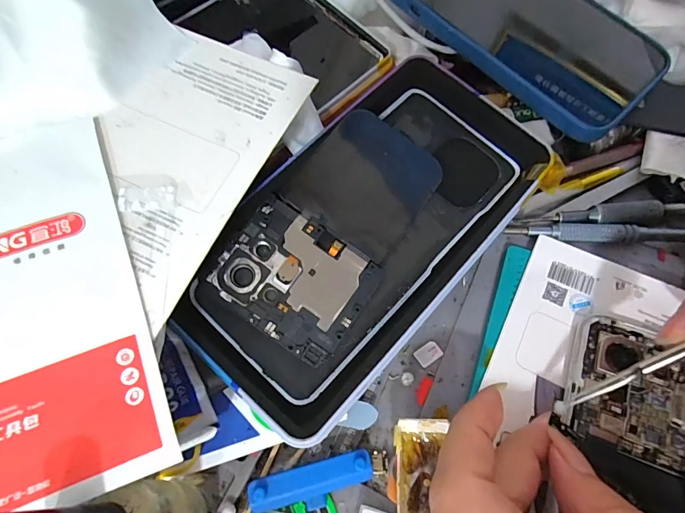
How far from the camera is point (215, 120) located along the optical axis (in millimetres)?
167

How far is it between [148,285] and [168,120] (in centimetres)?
7.3

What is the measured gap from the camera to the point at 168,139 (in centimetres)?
16.5

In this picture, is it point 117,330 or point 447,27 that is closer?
point 117,330

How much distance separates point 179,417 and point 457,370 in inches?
4.92

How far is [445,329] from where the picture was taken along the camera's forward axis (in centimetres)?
19.1

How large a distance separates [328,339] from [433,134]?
12.3cm

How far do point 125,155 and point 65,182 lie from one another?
0.078ft

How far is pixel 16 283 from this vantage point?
13.9cm

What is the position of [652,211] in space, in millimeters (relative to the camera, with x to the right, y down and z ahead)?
(169, -24, 204)

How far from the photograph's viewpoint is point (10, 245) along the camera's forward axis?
14.4cm

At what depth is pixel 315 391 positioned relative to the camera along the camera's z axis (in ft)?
0.522

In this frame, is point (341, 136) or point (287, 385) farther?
point (341, 136)

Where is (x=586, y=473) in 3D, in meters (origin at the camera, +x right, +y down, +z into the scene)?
(0.085, 0.076, 0.126)

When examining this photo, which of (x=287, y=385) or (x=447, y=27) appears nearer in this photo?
(x=287, y=385)

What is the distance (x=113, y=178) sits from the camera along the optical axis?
158 mm

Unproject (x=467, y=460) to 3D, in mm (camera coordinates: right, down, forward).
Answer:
(39, 63, 113)

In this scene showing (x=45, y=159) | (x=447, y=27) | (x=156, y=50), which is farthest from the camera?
(x=447, y=27)

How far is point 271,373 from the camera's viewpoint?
0.536 feet

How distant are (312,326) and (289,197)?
62mm

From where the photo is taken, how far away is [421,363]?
0.184m

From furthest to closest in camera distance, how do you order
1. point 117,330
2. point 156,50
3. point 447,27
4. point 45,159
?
point 447,27 → point 156,50 → point 45,159 → point 117,330
